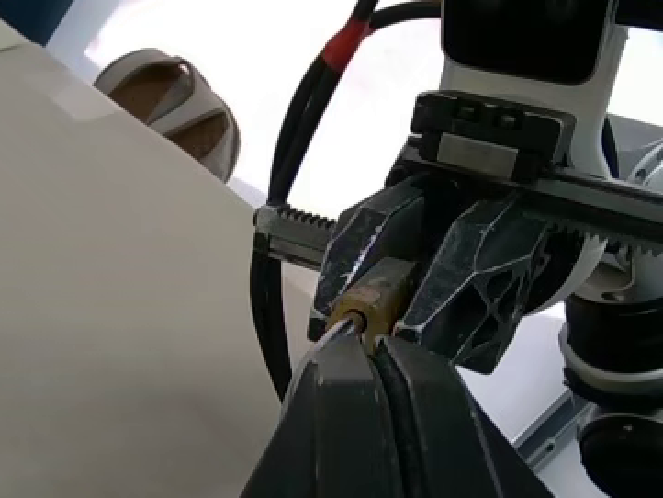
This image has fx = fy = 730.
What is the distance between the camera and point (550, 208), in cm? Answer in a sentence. The camera is separated from point (550, 208) by 17 cm.
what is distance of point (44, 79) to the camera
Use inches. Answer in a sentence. The camera sees point (44, 79) at a depth of 22 in.
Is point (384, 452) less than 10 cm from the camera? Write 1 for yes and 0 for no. 1
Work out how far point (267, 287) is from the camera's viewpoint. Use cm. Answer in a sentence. Along the camera's viewing axis, point (267, 287) is 21 cm out.
